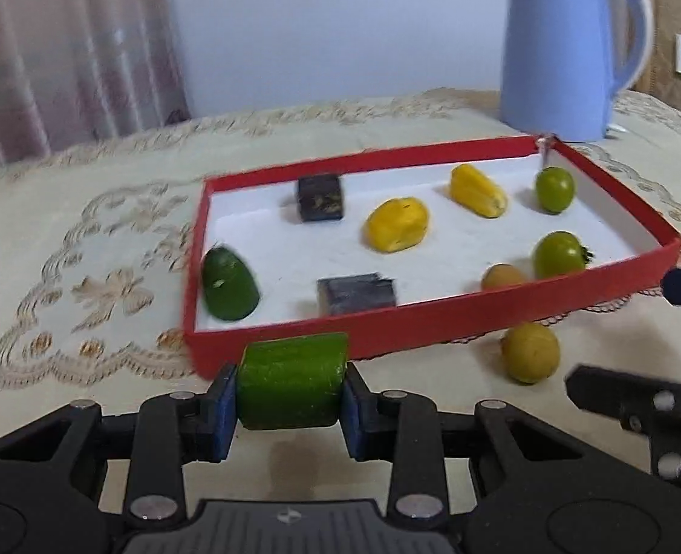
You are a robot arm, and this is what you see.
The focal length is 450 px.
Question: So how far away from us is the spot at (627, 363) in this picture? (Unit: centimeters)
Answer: It's about 20.9 centimeters away.

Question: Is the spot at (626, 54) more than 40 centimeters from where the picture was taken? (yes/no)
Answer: Yes.

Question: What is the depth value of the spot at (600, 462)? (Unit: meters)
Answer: 0.068 meters or so.

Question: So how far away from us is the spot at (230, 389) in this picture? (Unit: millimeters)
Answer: It's about 121 millimeters away.

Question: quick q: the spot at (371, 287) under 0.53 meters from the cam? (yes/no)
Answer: Yes.

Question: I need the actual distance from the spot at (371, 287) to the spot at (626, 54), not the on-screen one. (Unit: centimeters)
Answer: roughly 97.9 centimeters

